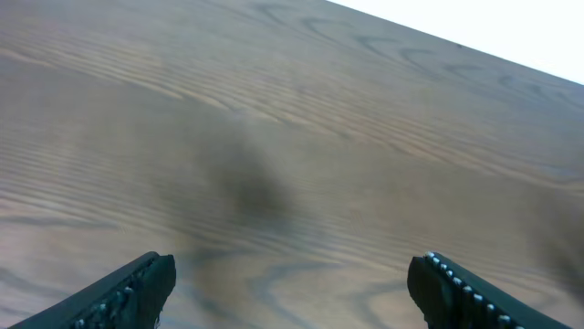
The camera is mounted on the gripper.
Operator: Which one is deeper in the image, the spot at <338, 85> or the spot at <88, 270>?
Robot: the spot at <338, 85>
Operator: From the viewpoint of this shot, is the spot at <311, 132> under 300 millimetres away? Reply YES or NO.
Robot: NO
Operator: how far between the spot at <311, 132> and the spot at <35, 75>
I need it in mm.
Robot: 348 millimetres
Operator: i need the depth for the spot at <201, 47>
I need it in mm.
Robot: 444 millimetres
Operator: The spot at <388, 140> and the spot at <66, 218>: distance? I need it in mm.
Robot: 414 millimetres
Operator: What's the z-distance of the spot at <388, 140> from the camera? I need it in mm.
Robot: 454 millimetres
Operator: Tell me the distance from the viewpoint to the spot at <66, 218>. I need it in mm.
Robot: 287 millimetres
